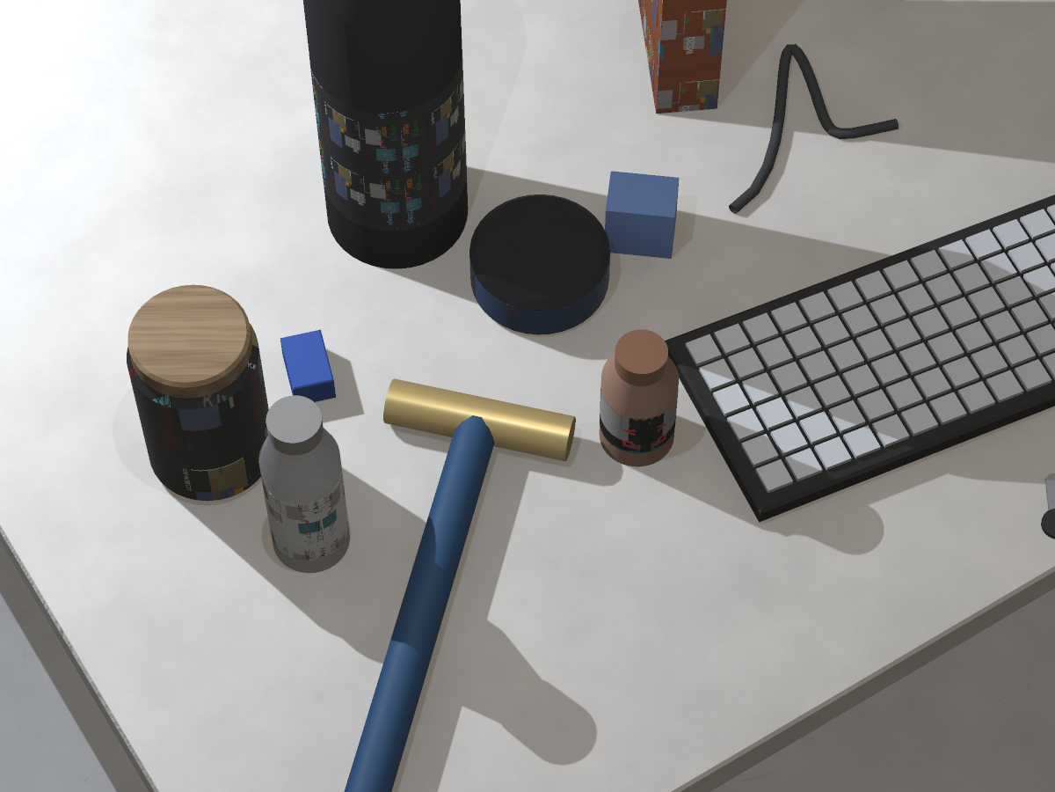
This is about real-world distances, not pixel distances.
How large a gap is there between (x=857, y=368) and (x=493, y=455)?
0.222 metres

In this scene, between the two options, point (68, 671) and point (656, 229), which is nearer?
point (656, 229)

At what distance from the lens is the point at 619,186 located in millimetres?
1657

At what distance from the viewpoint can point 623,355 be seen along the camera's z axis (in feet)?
5.040

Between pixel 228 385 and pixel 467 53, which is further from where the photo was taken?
pixel 467 53

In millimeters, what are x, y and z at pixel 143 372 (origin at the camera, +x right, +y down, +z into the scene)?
(-210, -13, 1490)

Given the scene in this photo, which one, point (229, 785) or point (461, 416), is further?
point (461, 416)

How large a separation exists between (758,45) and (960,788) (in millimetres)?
960

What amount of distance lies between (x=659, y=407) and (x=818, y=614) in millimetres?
148

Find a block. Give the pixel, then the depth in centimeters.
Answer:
(641, 214), 164.5 centimeters

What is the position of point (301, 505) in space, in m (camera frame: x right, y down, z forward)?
(-0.124, 0.060, 1.499)

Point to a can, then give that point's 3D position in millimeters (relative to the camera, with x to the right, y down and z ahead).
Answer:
(540, 264), at (8, -79, 1637)

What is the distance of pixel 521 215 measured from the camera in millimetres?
1656

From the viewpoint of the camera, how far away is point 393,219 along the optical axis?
1.633m

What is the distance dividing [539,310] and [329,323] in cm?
13.2

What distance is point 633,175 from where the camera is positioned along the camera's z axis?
65.38 inches

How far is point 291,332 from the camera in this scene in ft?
5.424

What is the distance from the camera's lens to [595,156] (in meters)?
1.723

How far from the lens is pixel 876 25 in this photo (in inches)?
70.01
